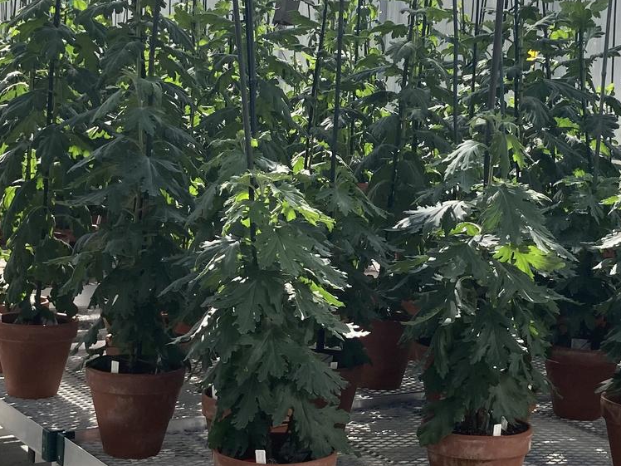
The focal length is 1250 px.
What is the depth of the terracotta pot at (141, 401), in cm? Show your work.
Edge pixels: (115, 355), (115, 457)
Real size ≈ 25.2 cm
Size in the image = 457 - 355 = 102 px
Distance = focal length × real size / size in the image = 1250 × 25.2 / 102 = 308.8 cm
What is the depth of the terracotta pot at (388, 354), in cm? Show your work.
Edge pixels: (384, 319), (384, 390)
Real size ≈ 21.3 cm
Size in the image = 390 - 319 = 71 px
Distance = focal length × real size / size in the image = 1250 × 21.3 / 71 = 375.0 cm
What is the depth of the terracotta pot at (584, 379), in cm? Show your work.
Edge pixels: (580, 348), (580, 421)
Real size ≈ 20.6 cm
Size in the image = 421 - 348 = 73 px
Distance = focal length × real size / size in the image = 1250 × 20.6 / 73 = 352.7 cm
